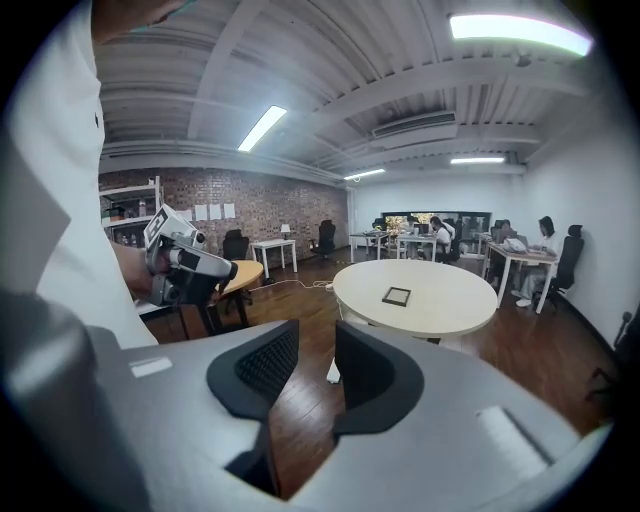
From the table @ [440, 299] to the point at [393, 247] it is 12.1 feet.
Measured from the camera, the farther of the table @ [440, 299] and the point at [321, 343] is the point at [321, 343].
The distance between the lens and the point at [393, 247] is 12.7 feet.
